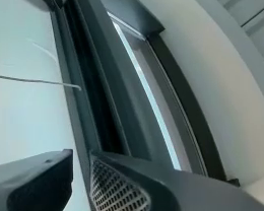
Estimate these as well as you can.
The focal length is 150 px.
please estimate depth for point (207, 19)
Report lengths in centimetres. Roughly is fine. 75 cm.
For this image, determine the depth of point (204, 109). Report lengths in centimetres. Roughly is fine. 78 cm.
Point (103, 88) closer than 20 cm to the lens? Yes.
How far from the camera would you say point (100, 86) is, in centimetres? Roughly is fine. 14 cm.
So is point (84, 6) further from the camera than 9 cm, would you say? Yes.
